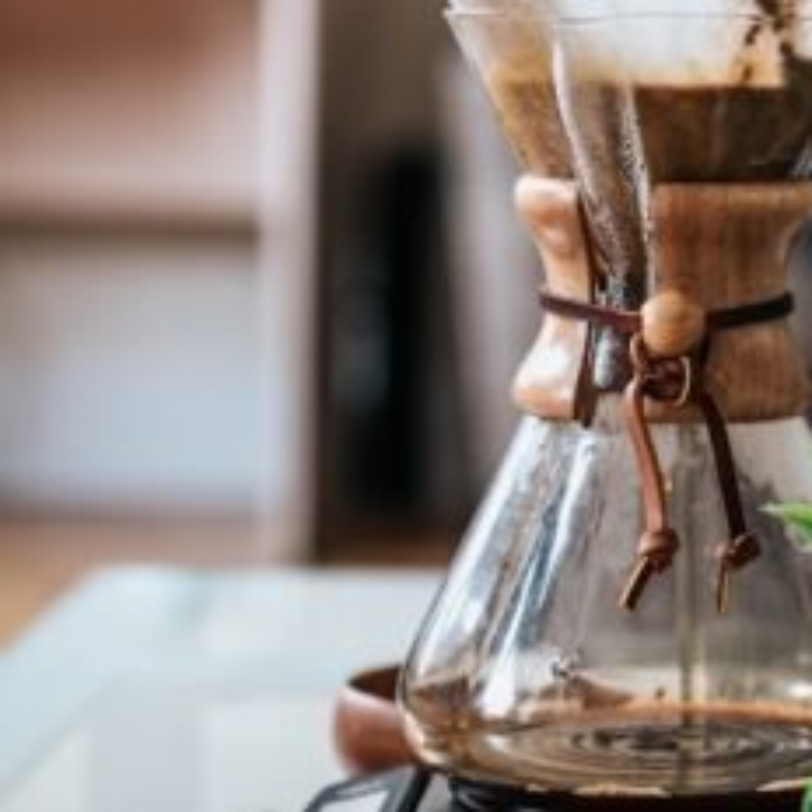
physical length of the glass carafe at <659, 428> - 228 mm
